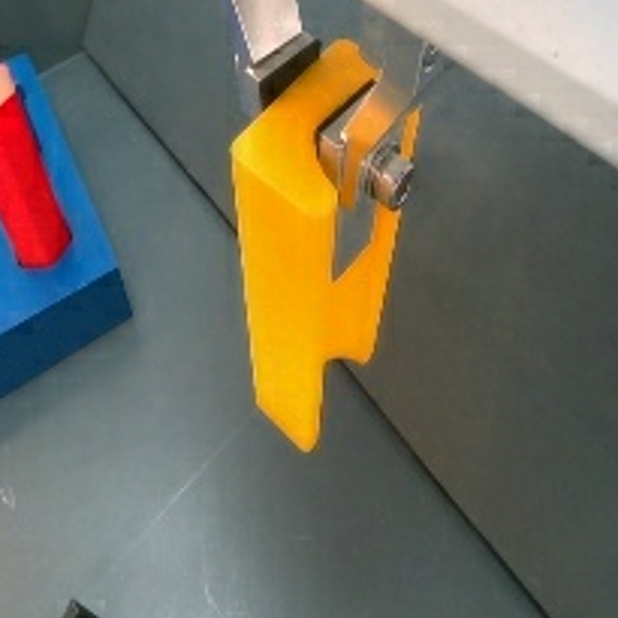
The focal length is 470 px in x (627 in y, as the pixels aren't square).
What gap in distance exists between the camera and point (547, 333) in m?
0.30

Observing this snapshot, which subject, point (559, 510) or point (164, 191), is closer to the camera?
point (559, 510)

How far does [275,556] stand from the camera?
31.0 cm

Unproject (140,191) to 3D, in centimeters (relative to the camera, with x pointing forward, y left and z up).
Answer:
(44.0, 16.0, 8.4)

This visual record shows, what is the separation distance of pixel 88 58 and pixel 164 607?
1.474ft

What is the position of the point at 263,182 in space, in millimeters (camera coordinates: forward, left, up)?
(124, 12, 25)

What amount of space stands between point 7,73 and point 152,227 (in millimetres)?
164

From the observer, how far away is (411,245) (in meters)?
0.34

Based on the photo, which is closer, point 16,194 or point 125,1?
point 16,194

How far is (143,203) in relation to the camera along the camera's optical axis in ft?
1.42

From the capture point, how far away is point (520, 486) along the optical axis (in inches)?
12.11

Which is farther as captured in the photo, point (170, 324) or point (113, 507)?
point (170, 324)

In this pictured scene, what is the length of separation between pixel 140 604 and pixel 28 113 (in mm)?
323

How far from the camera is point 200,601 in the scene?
0.29 meters

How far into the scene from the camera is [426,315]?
1.099ft

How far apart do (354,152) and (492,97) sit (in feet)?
0.77

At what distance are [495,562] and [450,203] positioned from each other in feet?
0.61

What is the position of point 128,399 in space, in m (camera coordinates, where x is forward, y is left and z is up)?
(0.349, 0.136, -0.051)

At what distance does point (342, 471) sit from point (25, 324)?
235 mm

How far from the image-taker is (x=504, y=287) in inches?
12.18

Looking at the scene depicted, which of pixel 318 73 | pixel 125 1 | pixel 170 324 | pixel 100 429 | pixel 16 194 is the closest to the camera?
pixel 318 73

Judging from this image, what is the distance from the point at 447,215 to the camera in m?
0.33

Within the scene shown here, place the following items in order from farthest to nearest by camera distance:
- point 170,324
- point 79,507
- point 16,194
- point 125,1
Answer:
point 125,1 > point 170,324 > point 79,507 > point 16,194
